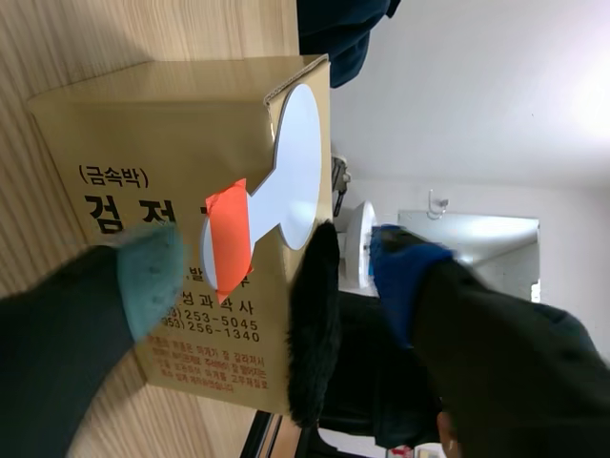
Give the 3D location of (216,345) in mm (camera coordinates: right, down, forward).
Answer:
(-48, 61, 191)

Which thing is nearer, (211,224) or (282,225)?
(211,224)

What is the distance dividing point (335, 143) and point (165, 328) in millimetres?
2066

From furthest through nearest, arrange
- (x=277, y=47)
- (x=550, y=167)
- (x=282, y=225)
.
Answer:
(x=550, y=167) > (x=277, y=47) > (x=282, y=225)

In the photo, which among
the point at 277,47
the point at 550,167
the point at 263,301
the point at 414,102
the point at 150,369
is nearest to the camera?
the point at 263,301

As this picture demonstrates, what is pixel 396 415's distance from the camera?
3.808 ft

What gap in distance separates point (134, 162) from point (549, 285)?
8.739ft

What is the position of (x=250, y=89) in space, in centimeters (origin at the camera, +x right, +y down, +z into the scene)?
(-2.2, -4.9, 13.4)

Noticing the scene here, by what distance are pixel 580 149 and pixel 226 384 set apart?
2.18 metres

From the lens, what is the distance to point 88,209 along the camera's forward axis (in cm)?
16.1

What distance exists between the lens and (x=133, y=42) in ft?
0.68

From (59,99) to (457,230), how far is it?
2.79 metres

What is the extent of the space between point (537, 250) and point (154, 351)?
103.76 inches

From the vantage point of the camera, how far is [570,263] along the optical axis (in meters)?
2.26

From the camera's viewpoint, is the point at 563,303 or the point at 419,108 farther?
the point at 563,303

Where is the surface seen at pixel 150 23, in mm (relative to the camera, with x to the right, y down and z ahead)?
(-96, -121, 219)

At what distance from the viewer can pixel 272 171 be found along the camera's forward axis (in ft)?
0.42

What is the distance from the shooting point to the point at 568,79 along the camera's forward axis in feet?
4.48

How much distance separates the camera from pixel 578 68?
1.30 metres

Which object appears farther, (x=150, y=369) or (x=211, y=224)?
(x=150, y=369)

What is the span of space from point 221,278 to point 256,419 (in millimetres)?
433

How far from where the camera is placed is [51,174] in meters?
0.16

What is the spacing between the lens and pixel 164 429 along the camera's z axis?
0.883ft
